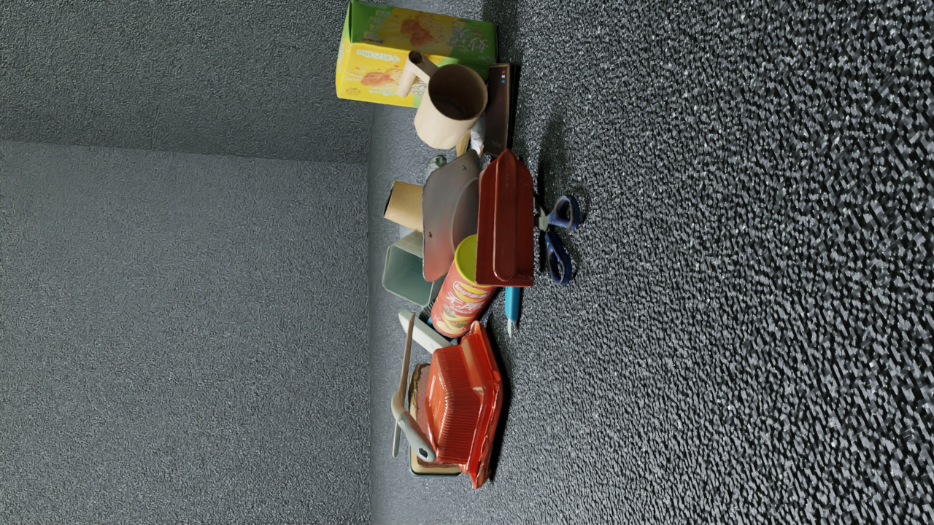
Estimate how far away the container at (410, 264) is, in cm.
110.8
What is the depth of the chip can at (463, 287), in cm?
92.1
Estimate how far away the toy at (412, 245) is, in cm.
121.3
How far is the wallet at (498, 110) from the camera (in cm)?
88.6
